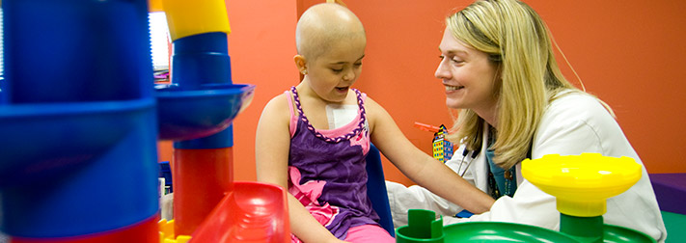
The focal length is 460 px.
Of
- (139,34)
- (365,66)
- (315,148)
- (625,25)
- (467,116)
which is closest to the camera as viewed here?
(139,34)

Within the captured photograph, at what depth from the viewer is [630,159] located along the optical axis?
18.2 inches

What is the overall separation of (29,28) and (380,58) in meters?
2.53

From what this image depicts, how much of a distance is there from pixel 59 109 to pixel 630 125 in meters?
2.70

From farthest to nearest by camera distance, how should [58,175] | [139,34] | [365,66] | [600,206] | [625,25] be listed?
[365,66] > [625,25] > [600,206] > [139,34] > [58,175]

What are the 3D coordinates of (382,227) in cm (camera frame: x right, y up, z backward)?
(10, -28, -120)

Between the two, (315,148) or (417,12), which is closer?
(315,148)

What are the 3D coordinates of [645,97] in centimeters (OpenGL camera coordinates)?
(156, 12, -234)

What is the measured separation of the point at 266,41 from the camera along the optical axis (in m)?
2.41

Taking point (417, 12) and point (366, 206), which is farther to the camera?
point (417, 12)

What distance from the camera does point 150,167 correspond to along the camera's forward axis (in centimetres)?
27

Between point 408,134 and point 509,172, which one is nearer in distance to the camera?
point 509,172

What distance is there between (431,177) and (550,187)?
77 centimetres

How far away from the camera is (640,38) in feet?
7.57

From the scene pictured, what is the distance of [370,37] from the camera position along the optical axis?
271 centimetres

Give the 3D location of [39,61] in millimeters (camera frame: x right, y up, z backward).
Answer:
(-162, 32, -243)

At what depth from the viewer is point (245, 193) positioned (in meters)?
0.63

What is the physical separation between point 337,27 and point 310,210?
1.38 ft

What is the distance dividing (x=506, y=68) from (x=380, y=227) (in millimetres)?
485

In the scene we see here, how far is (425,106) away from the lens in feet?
8.84

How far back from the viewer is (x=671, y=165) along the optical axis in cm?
231

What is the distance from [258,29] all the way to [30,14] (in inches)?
87.9

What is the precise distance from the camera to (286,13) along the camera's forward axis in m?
2.38
